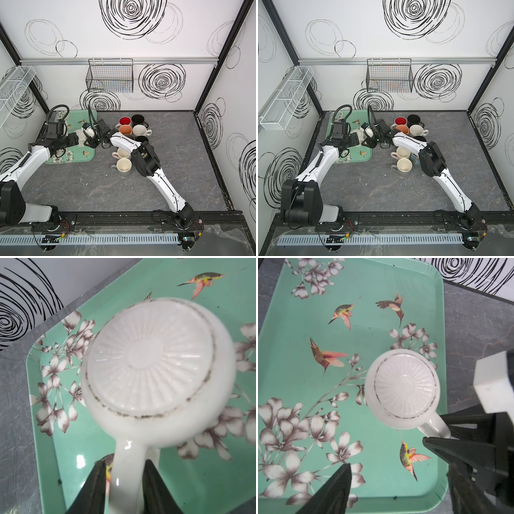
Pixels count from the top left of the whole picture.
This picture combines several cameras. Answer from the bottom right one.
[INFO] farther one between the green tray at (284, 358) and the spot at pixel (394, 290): the spot at pixel (394, 290)
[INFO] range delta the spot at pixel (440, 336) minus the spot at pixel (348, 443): 6.5 cm
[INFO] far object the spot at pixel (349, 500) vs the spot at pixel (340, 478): the spot at pixel (349, 500)
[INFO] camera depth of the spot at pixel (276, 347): 25.4 cm
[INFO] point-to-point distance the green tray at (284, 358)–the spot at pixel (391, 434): 20.9 cm
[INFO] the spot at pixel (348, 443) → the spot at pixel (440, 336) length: 25.8 cm
